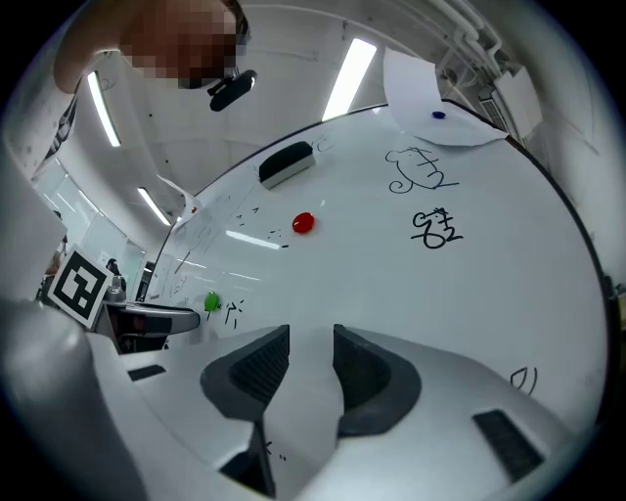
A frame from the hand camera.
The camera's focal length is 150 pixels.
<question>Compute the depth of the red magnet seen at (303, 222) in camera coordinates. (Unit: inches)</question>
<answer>About 7.0 in.</answer>
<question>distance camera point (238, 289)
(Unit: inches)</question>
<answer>Estimated at 7.2 in.</answer>
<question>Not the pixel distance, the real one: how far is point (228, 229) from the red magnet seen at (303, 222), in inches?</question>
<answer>~7.2 in</answer>
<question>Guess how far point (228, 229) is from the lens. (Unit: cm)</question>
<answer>Roughly 26.9 cm from the viewpoint.</answer>
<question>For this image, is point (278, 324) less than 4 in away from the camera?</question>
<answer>no</answer>
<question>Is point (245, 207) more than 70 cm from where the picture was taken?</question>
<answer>no</answer>
